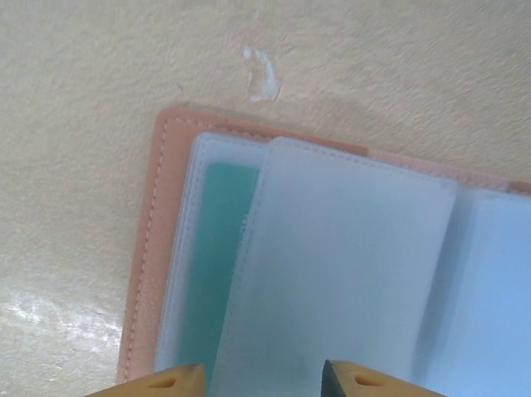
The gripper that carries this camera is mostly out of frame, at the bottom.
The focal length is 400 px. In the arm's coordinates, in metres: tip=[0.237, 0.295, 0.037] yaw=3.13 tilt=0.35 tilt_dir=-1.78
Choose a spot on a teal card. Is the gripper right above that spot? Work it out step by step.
Teal card: at (216, 251)
Spot straight below the gripper: (262, 348)
Offset right in the picture ≈ -0.012 m
Offset up in the picture ≈ 0.028 m
Picture right, in the arm's axes = (cos(yaw), sin(yaw)) = (cos(3.13), sin(3.13)) = (-1.000, 0.012)
Picture up, in the arm's axes = (-sin(yaw), cos(yaw)) = (-0.012, -1.000)
Move = offset right * picture right + offset up * picture up = -0.012 * (-1.000, 0.012) + 0.028 * (-0.012, -1.000) = (0.012, -0.028) m
Target = tip + move = (0.237, 0.295) + (0.012, -0.028) = (0.249, 0.267) m
Distance to move = sqrt(0.012^2 + (-0.028)^2) = 0.030 m
Lined up (within 0.02 m)? 0.030 >= 0.02, so no
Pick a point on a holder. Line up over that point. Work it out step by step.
Holder: at (141, 281)
Spot straight below the gripper: (262, 348)
Offset right in the picture ≈ -0.034 m
Offset up in the picture ≈ 0.019 m
Picture right, in the arm's axes = (cos(yaw), sin(yaw)) = (cos(3.13), sin(3.13)) = (-1.000, 0.012)
Picture up, in the arm's axes = (-sin(yaw), cos(yaw)) = (-0.012, -1.000)
Move = offset right * picture right + offset up * picture up = -0.034 * (-1.000, 0.012) + 0.019 * (-0.012, -1.000) = (0.034, -0.019) m
Target = tip + move = (0.237, 0.295) + (0.034, -0.019) = (0.271, 0.276) m
Distance to move = sqrt(0.034^2 + (-0.019)^2) = 0.039 m
Lined up to begin with (within 0.02 m)? 0.039 >= 0.02, so no
